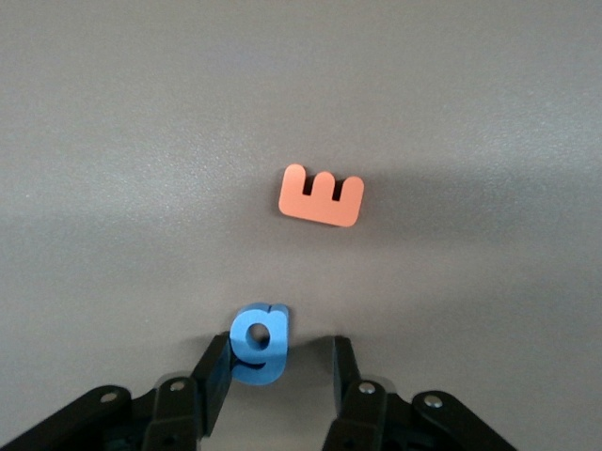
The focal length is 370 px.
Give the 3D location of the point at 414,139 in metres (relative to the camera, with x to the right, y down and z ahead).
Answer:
(0.045, -0.037, 0.149)

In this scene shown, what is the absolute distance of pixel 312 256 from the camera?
154 millimetres

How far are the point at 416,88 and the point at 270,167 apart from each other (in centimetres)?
6.7

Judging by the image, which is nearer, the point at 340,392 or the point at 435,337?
the point at 340,392

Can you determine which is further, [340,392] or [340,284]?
[340,284]

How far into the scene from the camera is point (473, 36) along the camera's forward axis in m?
0.145

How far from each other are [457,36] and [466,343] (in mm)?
128

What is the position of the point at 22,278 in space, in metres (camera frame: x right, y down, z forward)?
(-0.124, 0.022, 0.159)

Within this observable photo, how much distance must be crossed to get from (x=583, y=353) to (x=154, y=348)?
0.186m

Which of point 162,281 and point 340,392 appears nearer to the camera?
point 340,392

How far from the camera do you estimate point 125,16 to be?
0.483ft

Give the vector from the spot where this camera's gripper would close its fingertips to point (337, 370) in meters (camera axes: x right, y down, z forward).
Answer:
(0.023, -0.008, -0.026)

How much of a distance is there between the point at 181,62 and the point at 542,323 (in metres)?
0.187

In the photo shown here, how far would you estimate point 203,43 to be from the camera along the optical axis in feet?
0.484

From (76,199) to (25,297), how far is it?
0.050 meters

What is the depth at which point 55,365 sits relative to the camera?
16.2cm

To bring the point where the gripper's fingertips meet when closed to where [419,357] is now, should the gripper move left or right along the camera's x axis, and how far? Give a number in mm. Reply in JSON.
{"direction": "right", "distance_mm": 60}

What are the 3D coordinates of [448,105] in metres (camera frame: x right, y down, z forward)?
(0.059, -0.050, 0.147)

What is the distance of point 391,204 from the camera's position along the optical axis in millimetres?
152

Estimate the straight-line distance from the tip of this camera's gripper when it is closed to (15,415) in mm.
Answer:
123

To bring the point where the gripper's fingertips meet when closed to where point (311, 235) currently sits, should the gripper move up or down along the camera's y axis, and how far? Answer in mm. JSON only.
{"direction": "up", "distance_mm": 60}

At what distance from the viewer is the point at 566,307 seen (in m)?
0.154

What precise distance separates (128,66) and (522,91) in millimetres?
161

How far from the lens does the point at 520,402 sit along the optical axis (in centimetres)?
15.8

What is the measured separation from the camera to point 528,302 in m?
0.154
